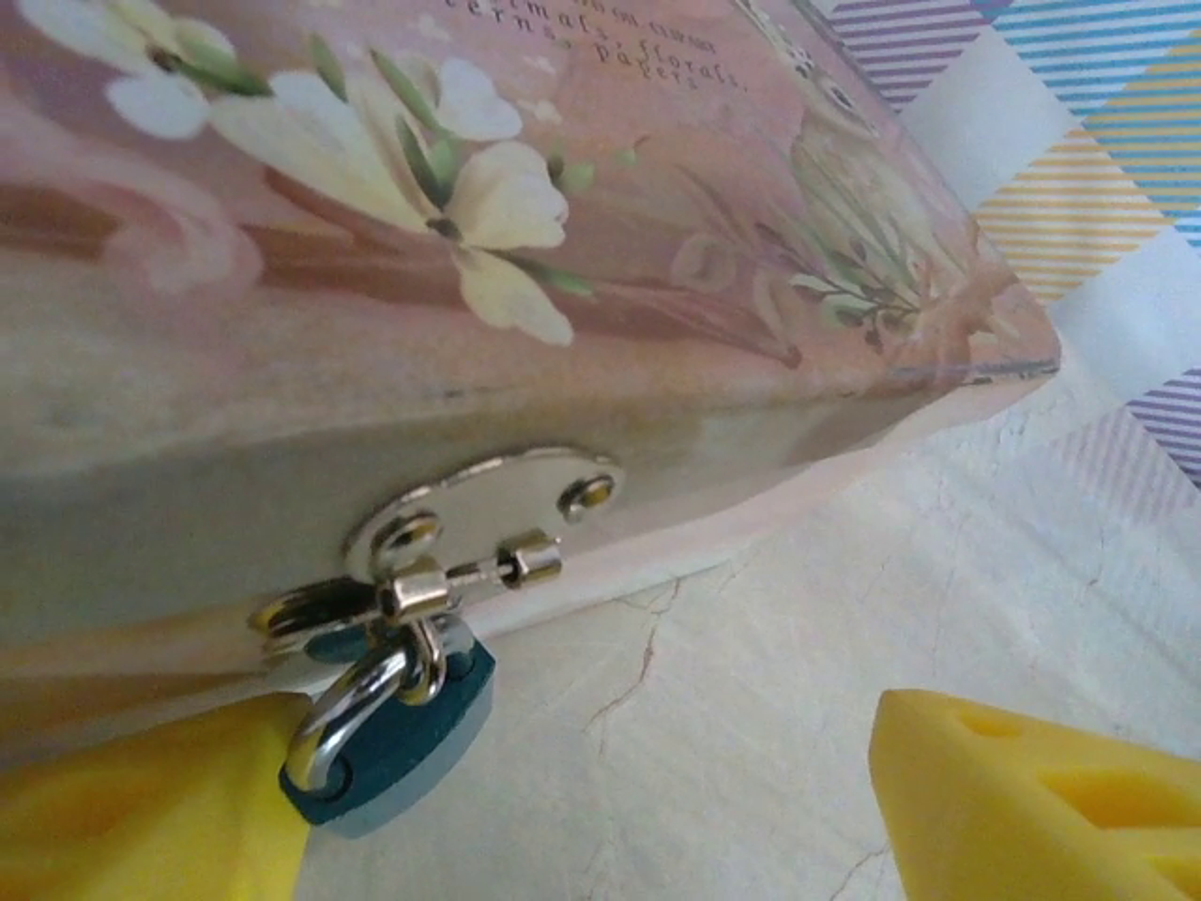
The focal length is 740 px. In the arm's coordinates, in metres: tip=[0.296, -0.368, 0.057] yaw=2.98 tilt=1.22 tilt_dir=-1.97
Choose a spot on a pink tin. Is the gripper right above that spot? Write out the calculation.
Pink tin: at (563, 282)
Going straight down, the gripper lands at: (467, 799)
Offset right in the image ≈ -0.031 m (measured in the arm's xy plane; from this camera angle, the point appears right of the landing spot)
Offset up in the image ≈ 0.024 m
Image right, in the arm's axes = (cos(yaw), sin(yaw)) = (cos(2.98), sin(2.98)) = (-0.987, 0.161)
Image up, in the arm's axes = (-sin(yaw), cos(yaw)) = (-0.161, -0.987)
Move = offset right × image right + offset up × image up = -0.031 × (-0.987, 0.161) + 0.024 × (-0.161, -0.987) = (0.027, -0.029) m
Target = tip + move = (0.296, -0.368) + (0.027, -0.029) = (0.323, -0.397) m
Distance to move = √(0.027² + (-0.029)²) = 0.040 m
Lined up (within 0.02 m)? 0.040 ≥ 0.02, so no
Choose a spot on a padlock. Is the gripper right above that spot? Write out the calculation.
Padlock: at (385, 751)
Going straight down, the gripper lands at: (467, 799)
Offset right in the image ≈ -0.026 m
Offset up in the image ≈ -0.005 m (measured in the arm's xy plane; from this camera angle, the point appears above the landing spot)
Image right, in the arm's axes = (cos(yaw), sin(yaw)) = (cos(2.98), sin(2.98)) = (-0.987, 0.161)
Image up, in the arm's axes = (-sin(yaw), cos(yaw)) = (-0.161, -0.987)
Move = offset right × image right + offset up × image up = -0.026 × (-0.987, 0.161) + (-0.005) × (-0.161, -0.987) = (0.026, 0.001) m
Target = tip + move = (0.296, -0.368) + (0.026, 0.001) = (0.322, -0.367) m
Distance to move = √(0.026² + 0.001²) = 0.026 m
Lined up (within 0.02 m)? 0.026 ≥ 0.02, so no
